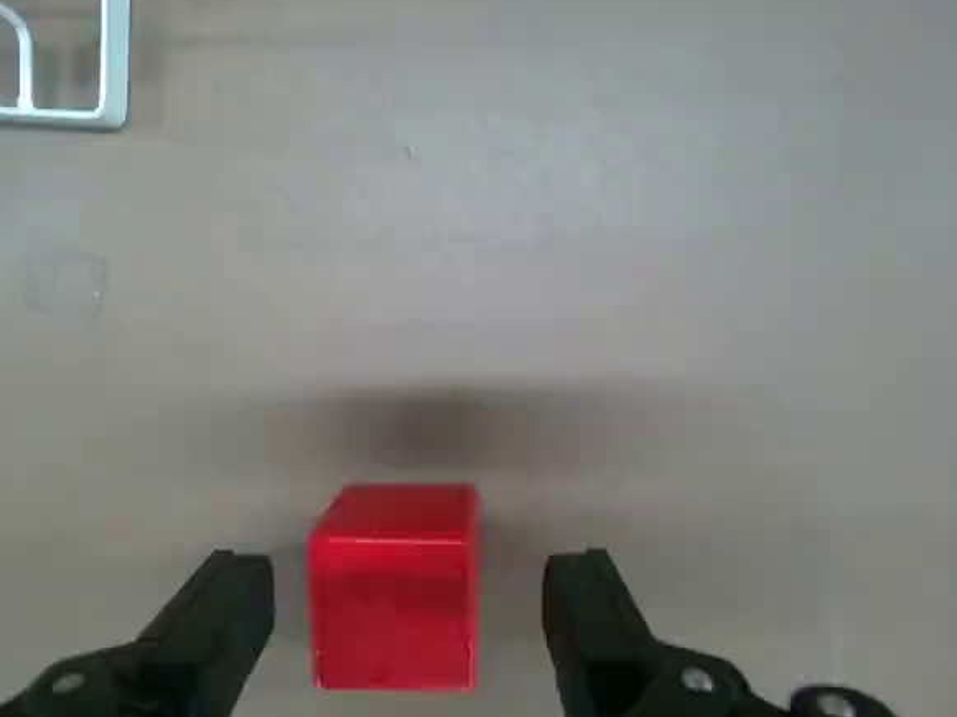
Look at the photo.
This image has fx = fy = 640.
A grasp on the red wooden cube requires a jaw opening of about 0.048 m.
